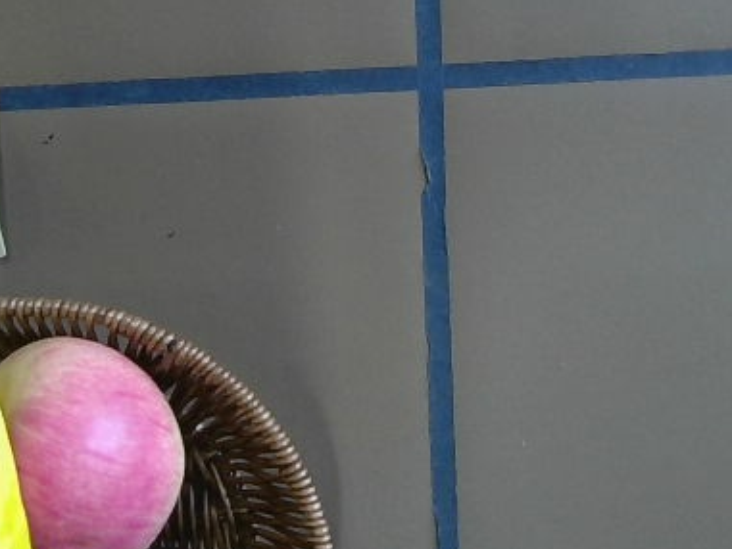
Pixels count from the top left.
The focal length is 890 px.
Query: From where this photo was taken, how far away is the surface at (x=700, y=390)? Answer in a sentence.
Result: The depth is 36.7 centimetres.
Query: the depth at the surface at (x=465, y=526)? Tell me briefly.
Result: Maybe 37.8 centimetres.
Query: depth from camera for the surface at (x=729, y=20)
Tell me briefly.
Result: Close to 34.7 centimetres.
